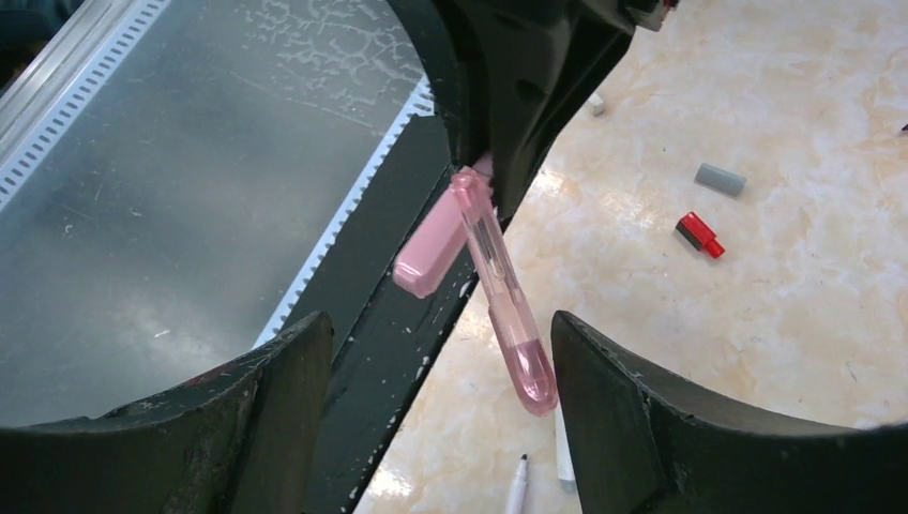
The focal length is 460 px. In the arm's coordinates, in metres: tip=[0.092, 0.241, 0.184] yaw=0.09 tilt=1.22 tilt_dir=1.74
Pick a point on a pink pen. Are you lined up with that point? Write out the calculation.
Pink pen: pixel (515, 329)
Where the gripper would land if it went straight down: (498, 377)
Error right in the picture ≈ 0.023 m
Error up in the picture ≈ -0.002 m
Picture right, in the arm's axes = (cos(yaw), sin(yaw)) = (cos(0.09), sin(0.09)) = (0.996, 0.090)
Picture up, in the arm's axes = (-sin(yaw), cos(yaw)) = (-0.090, 0.996)
Move = error right × picture right + error up × picture up = 0.023 × (0.996, 0.090) + (-0.002) × (-0.090, 0.996) = (0.023, 0.000) m
Goal = tip + move = (0.092, 0.241) + (0.023, 0.000) = (0.115, 0.241) m
Length of the move = √(0.023² + 0.000²) = 0.023 m
Lined up (within 0.02 m)? 0.023 ≥ 0.02, so no
